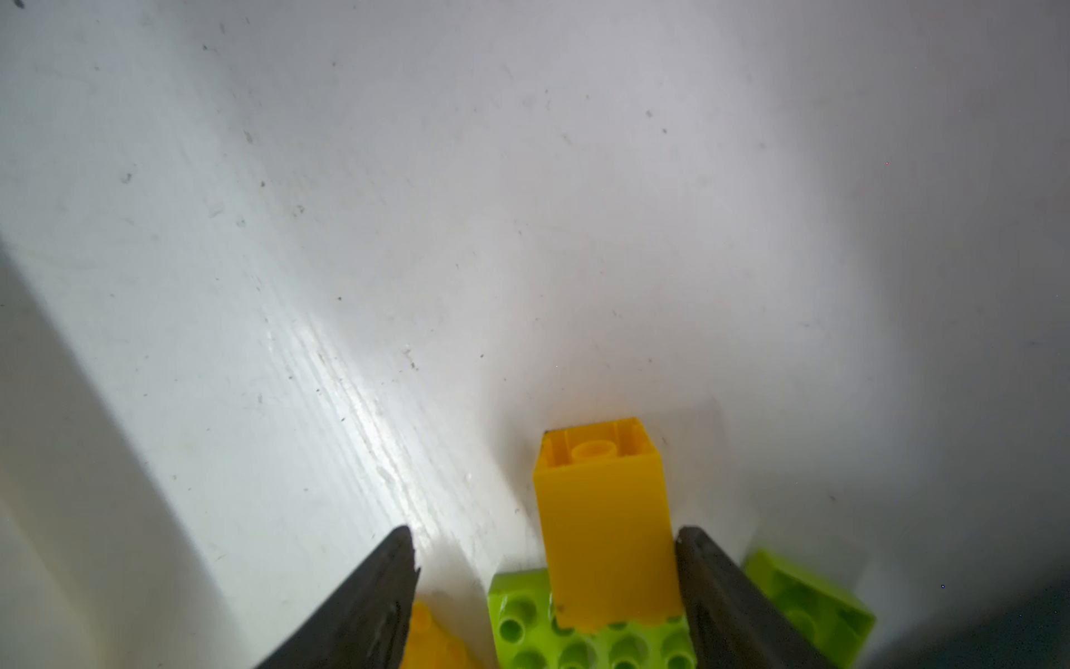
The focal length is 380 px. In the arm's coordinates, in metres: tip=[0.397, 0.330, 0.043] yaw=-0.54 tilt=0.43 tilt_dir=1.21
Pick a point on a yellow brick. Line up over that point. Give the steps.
Yellow brick: at (605, 522)
Spot straight below the gripper: (539, 538)
Error right in the image ≈ 0.017 m
Error up in the image ≈ 0.004 m
Image right, in the arm's axes = (cos(yaw), sin(yaw)) = (cos(-0.54), sin(-0.54)) = (0.858, -0.514)
Image up, in the arm's axes = (-sin(yaw), cos(yaw)) = (0.514, 0.858)
Move = error right × image right + error up × image up = 0.017 × (0.858, -0.514) + 0.004 × (0.514, 0.858) = (0.017, -0.005) m
Goal = tip + move = (0.397, 0.330) + (0.017, -0.005) = (0.414, 0.325) m
Distance to move = √(0.017² + (-0.005)²) = 0.018 m
Already lined up (within 0.02 m)? 0.018 < 0.02, so yes
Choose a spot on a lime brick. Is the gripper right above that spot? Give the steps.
Lime brick: at (521, 631)
Spot straight below the gripper: (539, 538)
Error right in the image ≈ -0.007 m
Error up in the image ≈ -0.040 m
Image right, in the arm's axes = (cos(yaw), sin(yaw)) = (cos(-0.54), sin(-0.54)) = (0.858, -0.514)
Image up, in the arm's axes = (-sin(yaw), cos(yaw)) = (0.514, 0.858)
Move = error right × image right + error up × image up = -0.007 × (0.858, -0.514) + (-0.040) × (0.514, 0.858) = (-0.027, -0.031) m
Goal = tip + move = (0.397, 0.330) + (-0.027, -0.031) = (0.370, 0.299) m
Distance to move = √((-0.027)² + (-0.031)²) = 0.041 m
Lined up (within 0.02 m)? 0.041 ≥ 0.02, so no
